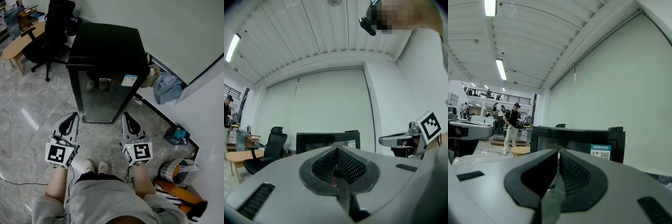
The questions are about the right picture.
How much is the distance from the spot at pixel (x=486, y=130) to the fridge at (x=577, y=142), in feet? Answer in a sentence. The distance separating the spot at pixel (x=486, y=130) and the fridge at (x=577, y=142) is roughly 0.9 ft.
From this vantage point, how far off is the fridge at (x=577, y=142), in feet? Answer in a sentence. Along the camera's viewing axis, the fridge at (x=577, y=142) is 0.9 ft out.
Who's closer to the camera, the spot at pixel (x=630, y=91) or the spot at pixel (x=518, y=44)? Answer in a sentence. Of the spot at pixel (x=630, y=91) and the spot at pixel (x=518, y=44), nearest the camera position is the spot at pixel (x=630, y=91).
